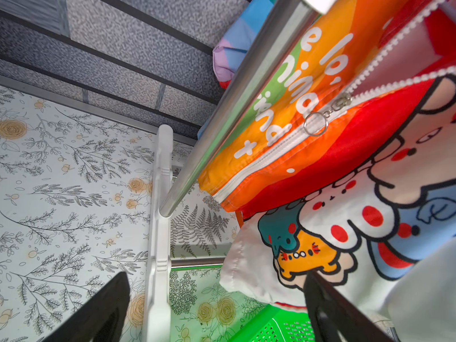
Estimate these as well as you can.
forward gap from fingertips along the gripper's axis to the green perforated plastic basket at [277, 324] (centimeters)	14
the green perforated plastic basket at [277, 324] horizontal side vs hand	right
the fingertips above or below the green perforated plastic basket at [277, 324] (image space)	above
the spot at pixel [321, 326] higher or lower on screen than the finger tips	lower
